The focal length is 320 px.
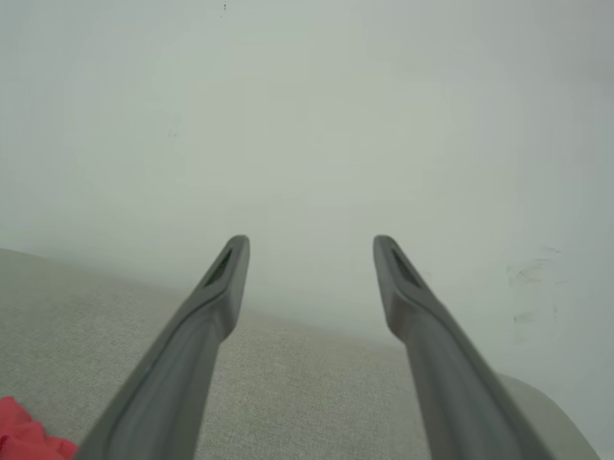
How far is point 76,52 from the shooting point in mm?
631

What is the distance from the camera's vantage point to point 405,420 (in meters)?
0.348

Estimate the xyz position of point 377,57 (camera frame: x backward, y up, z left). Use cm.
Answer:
(-52.9, 29.8, -12.1)

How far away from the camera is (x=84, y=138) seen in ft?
2.236

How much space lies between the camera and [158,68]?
23.91 inches

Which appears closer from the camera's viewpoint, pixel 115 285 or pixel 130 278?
pixel 115 285

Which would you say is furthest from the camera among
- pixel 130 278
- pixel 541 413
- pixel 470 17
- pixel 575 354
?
pixel 130 278

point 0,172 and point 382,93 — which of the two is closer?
point 382,93

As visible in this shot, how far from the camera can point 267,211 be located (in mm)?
640

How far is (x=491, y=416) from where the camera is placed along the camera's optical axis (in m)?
0.056

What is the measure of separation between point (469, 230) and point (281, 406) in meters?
0.449

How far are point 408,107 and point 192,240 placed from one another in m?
0.515

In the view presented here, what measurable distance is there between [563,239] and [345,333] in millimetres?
450

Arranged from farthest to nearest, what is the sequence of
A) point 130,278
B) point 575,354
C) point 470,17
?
point 130,278 → point 575,354 → point 470,17

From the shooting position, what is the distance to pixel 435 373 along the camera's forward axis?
0.218 ft

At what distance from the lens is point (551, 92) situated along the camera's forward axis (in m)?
0.495

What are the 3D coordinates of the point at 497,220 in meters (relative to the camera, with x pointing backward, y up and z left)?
(-0.562, 0.018, -0.345)

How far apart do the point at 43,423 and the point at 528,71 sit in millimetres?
774

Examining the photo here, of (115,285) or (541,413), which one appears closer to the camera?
(541,413)

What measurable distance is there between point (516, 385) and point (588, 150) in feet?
1.324

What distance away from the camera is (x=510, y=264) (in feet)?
1.896

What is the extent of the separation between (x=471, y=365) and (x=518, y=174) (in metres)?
0.591

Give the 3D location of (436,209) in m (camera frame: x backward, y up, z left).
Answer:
(-0.577, 0.038, -0.239)
